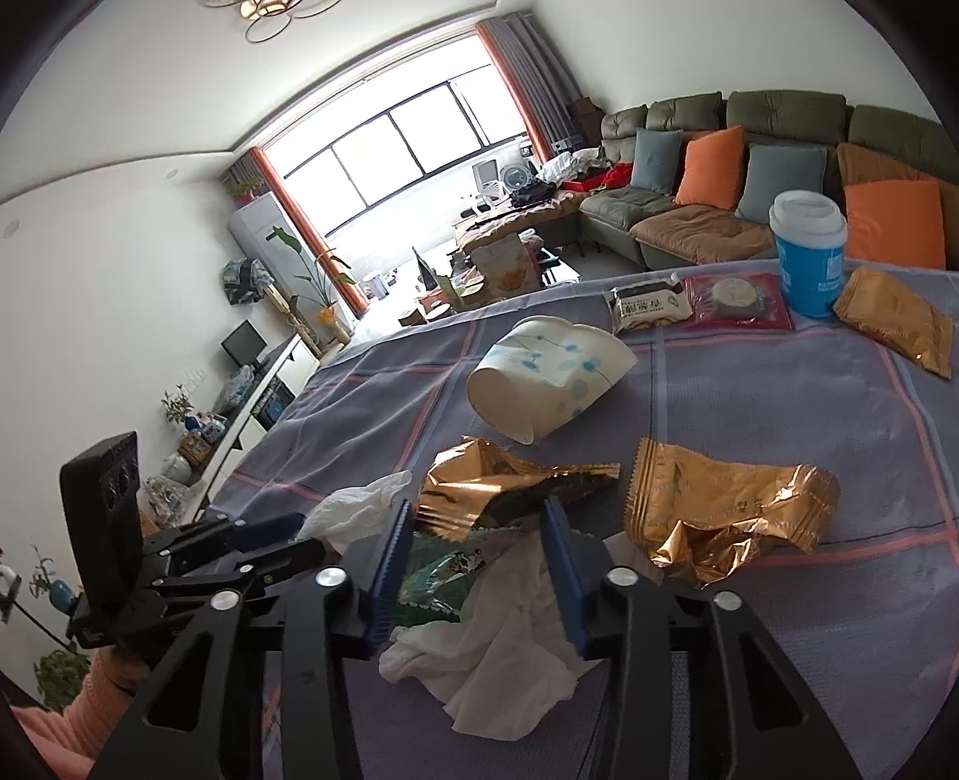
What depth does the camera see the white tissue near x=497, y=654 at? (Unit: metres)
Somewhere near 0.111 metres.
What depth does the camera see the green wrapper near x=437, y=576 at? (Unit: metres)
Somewhere near 0.143 metres.
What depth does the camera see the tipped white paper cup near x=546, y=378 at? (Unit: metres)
Somewhere near 0.185 metres.
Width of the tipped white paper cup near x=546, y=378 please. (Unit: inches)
About 3.4 inches across.
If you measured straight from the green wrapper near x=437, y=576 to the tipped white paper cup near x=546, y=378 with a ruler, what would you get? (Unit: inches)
I'd say 4.3 inches.
